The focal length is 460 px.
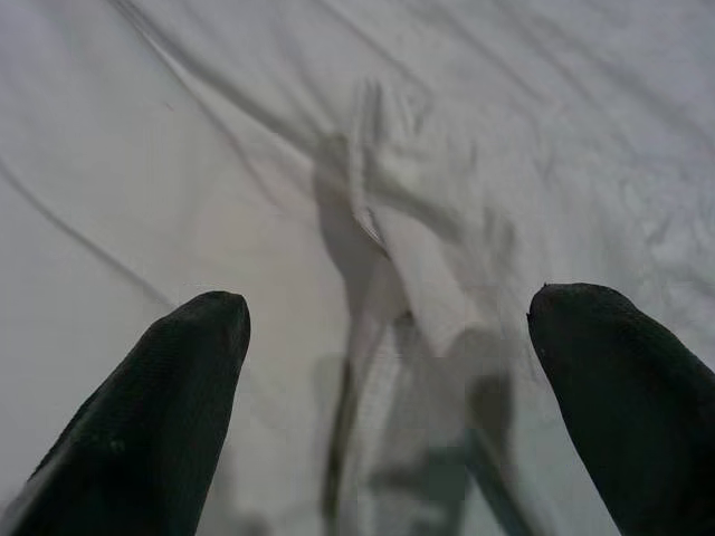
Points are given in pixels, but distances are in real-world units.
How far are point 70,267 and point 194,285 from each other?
0.038 metres

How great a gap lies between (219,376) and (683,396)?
0.241 ft

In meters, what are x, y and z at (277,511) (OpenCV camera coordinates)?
(-0.025, 0.073, 0.135)

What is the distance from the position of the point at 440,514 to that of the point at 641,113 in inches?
8.30

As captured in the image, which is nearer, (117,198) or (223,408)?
(223,408)

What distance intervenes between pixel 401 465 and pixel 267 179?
0.108m

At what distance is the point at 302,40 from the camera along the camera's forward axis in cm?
18.4

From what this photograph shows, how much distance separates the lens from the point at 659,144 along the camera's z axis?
8.46 inches

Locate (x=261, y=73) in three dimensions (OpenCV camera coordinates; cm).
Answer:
(-3.9, -7.7, 17.6)

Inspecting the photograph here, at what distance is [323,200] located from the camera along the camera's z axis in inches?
6.57

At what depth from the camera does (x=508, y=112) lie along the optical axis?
19.5 cm

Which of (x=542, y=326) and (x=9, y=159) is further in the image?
(x=9, y=159)

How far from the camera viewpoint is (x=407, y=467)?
13.6 cm

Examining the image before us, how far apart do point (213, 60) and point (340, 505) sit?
165 millimetres

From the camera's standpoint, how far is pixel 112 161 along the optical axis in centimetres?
15.5

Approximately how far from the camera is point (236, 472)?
137 millimetres

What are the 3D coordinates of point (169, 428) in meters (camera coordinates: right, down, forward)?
(-0.027, 0.022, 0.063)

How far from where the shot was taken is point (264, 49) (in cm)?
17.9

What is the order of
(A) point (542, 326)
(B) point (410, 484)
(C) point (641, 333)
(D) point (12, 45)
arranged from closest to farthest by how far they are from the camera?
(C) point (641, 333) < (A) point (542, 326) < (B) point (410, 484) < (D) point (12, 45)

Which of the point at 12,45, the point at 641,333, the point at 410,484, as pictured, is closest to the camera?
the point at 641,333

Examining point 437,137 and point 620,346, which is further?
point 437,137

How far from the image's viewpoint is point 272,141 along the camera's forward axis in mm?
171
